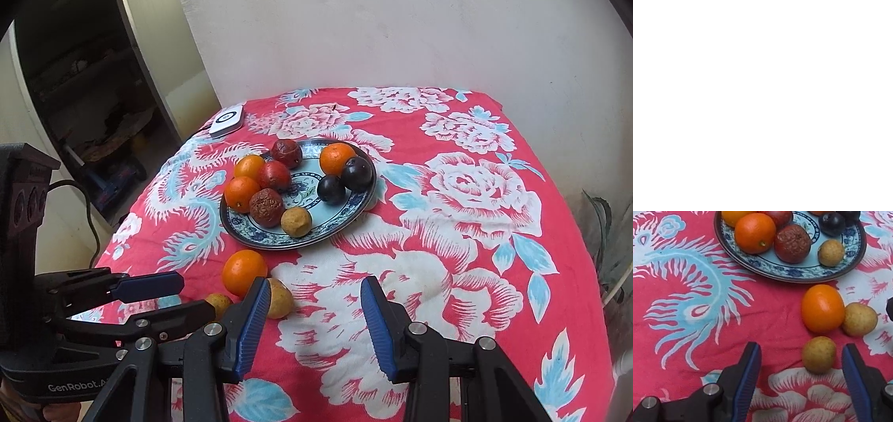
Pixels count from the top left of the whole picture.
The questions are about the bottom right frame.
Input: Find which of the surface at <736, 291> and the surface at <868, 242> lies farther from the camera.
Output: The surface at <868, 242>
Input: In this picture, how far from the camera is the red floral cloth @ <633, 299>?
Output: About 15.6 centimetres
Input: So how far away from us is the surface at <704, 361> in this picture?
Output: About 14.0 centimetres
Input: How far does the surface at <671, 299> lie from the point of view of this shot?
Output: About 15.8 centimetres
